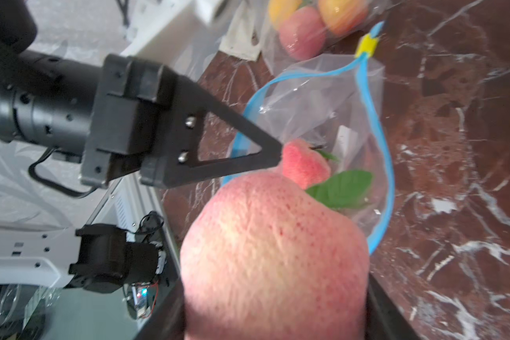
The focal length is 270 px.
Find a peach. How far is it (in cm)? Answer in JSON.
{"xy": [271, 261], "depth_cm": 7.5}
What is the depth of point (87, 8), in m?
0.521
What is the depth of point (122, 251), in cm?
42.1
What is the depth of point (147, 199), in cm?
59.7
